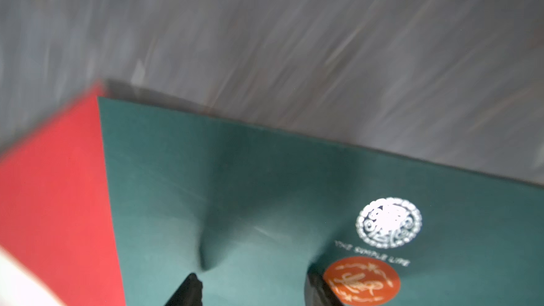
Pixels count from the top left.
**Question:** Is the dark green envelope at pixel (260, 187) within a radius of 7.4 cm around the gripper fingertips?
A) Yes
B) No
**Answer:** A)

